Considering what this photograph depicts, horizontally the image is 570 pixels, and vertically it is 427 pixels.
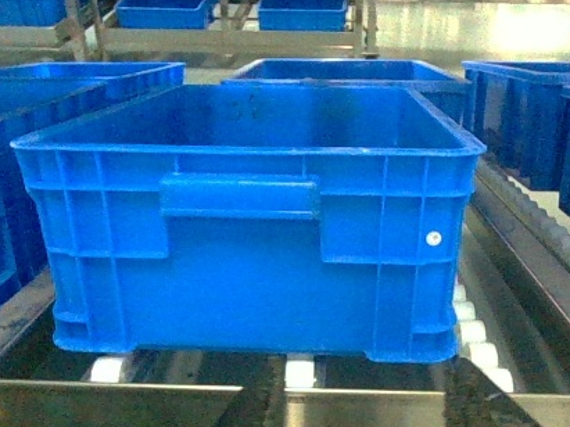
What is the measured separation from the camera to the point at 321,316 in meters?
0.404

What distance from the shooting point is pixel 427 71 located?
3.502ft

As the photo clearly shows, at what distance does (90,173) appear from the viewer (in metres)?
0.380

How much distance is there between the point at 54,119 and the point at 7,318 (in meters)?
0.248

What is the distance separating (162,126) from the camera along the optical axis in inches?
26.97

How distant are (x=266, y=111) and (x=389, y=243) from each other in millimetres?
441

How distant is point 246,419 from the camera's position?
7.9cm

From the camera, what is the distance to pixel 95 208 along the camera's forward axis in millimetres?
389

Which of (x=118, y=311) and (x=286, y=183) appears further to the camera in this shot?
(x=118, y=311)

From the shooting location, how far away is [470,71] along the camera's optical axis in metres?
1.099

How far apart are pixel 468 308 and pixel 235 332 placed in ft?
0.661

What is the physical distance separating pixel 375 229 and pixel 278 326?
105 millimetres

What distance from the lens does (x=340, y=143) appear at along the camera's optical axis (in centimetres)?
78.2

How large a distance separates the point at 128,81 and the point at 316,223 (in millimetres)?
613

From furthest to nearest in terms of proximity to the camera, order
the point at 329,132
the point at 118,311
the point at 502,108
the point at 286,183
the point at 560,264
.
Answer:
the point at 502,108
the point at 329,132
the point at 560,264
the point at 118,311
the point at 286,183

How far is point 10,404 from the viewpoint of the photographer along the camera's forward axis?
1.222ft

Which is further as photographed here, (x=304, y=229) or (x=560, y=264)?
(x=560, y=264)

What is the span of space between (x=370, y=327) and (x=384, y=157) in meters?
0.130

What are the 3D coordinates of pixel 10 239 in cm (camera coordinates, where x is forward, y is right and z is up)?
(49.7, -24.1, -2.3)

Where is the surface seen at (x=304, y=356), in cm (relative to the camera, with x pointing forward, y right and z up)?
(42.5, 1.5, -11.2)

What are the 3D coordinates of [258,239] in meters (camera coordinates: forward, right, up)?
(0.384, -0.018, -0.018)

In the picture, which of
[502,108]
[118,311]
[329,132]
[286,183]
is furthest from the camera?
[502,108]

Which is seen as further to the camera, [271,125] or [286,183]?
[271,125]
